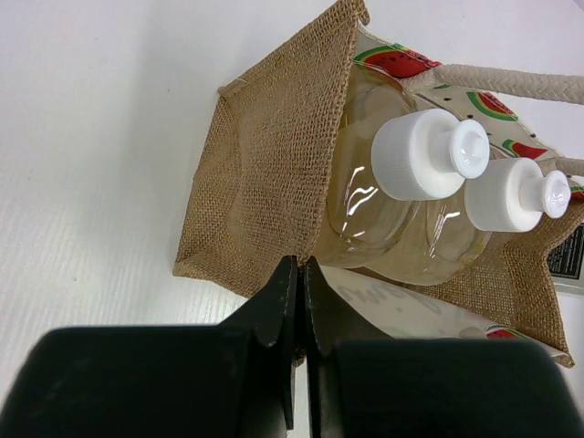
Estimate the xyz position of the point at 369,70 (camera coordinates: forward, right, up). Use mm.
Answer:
(148, 30, 62)

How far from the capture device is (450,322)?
225 millimetres

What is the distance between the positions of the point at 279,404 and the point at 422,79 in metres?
0.139

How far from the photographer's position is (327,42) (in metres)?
0.138

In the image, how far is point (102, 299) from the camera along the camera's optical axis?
22.6 cm

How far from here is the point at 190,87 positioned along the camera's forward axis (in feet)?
0.822

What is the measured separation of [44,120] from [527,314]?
1.025ft

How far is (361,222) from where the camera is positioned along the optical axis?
0.139m

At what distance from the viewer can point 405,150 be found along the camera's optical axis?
0.113 m

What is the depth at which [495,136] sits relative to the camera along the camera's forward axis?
0.619 feet

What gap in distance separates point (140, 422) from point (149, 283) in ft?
0.753

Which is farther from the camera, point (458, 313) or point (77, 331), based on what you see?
point (458, 313)

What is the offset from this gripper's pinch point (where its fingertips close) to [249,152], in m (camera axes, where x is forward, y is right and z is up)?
(0.041, -0.026, 0.055)

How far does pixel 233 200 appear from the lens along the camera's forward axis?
0.208m

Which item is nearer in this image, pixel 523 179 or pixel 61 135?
pixel 523 179

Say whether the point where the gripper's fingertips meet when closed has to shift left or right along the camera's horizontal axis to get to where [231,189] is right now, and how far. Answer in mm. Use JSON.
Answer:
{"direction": "left", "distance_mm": 40}

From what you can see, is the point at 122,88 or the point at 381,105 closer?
the point at 381,105

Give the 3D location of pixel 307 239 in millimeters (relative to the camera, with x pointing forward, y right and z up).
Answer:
(131, 4, -7)

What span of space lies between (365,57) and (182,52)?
6.17 inches

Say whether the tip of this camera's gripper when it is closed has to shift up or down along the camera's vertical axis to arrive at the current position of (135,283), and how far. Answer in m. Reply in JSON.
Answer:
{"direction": "down", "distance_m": 0.023}

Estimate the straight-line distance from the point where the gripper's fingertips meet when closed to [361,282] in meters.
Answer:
0.103

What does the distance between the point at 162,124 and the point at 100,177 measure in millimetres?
53

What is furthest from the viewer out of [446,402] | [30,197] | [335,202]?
[30,197]

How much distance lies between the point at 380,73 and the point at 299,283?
0.095 meters

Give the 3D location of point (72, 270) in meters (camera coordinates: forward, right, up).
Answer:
(0.218, -0.139, -0.031)

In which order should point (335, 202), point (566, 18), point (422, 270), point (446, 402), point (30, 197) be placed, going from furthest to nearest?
point (566, 18)
point (30, 197)
point (422, 270)
point (335, 202)
point (446, 402)

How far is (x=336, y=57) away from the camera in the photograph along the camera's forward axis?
131mm
